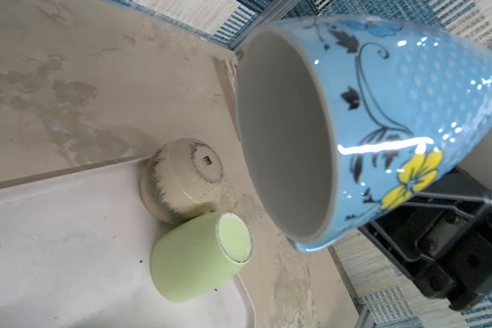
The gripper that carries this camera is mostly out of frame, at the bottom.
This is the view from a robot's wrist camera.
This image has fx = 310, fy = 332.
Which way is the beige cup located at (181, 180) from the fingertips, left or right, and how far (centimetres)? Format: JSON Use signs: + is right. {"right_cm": -7.3}
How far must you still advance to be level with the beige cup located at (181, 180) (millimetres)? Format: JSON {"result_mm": 246}
